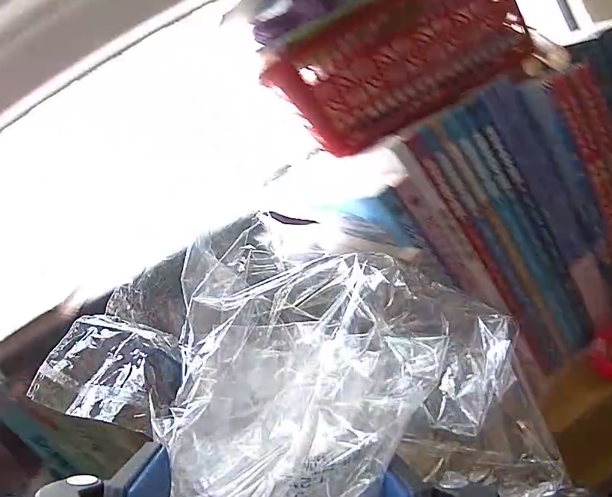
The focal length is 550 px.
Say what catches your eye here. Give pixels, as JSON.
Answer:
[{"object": "crumpled clear plastic wrapper", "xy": [296, 384]}]

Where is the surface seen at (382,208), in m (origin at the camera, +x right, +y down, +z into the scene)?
(0.047, -0.025, 0.345)

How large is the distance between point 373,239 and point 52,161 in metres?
0.360

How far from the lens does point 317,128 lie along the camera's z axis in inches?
15.47

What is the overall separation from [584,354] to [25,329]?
0.414 meters

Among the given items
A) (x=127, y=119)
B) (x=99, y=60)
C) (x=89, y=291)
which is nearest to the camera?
(x=89, y=291)

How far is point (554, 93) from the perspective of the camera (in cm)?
37.0

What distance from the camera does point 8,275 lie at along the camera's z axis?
54.1cm

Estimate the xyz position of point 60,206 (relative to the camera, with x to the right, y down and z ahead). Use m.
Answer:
(-0.256, -0.049, 0.546)

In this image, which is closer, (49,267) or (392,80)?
(392,80)

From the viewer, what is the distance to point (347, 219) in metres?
0.373

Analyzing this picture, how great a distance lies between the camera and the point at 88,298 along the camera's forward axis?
345mm

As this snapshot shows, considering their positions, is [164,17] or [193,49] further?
[193,49]

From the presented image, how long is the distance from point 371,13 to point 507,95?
0.110m

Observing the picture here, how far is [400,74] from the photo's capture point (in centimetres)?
37.0

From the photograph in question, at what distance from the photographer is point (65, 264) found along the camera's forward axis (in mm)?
556

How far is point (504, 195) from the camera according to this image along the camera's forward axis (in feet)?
1.229

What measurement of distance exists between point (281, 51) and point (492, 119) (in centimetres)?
15.1
